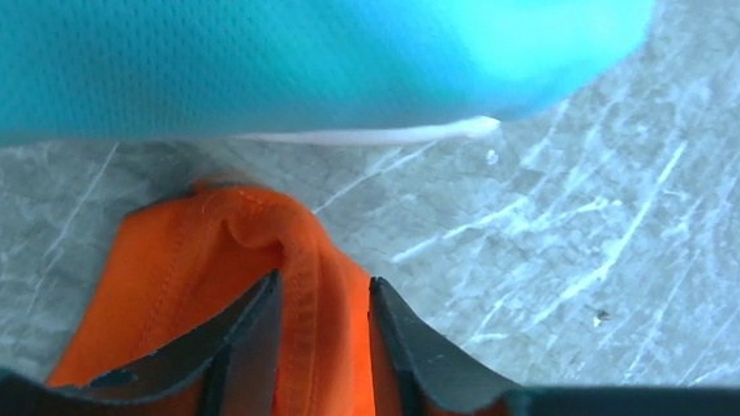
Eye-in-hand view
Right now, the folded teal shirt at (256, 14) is 9.3 centimetres from the gripper tips.
